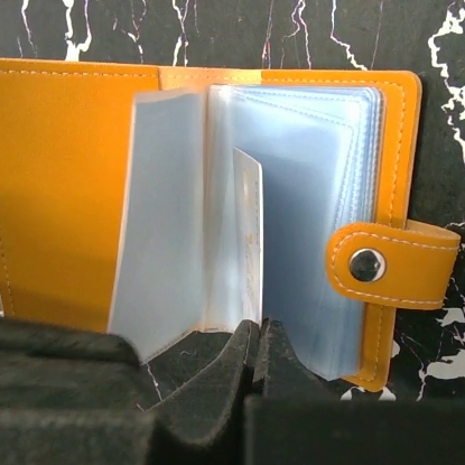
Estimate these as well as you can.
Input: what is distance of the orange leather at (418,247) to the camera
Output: 128 mm
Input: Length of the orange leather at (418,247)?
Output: 34 mm
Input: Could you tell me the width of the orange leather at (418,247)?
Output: 21 mm
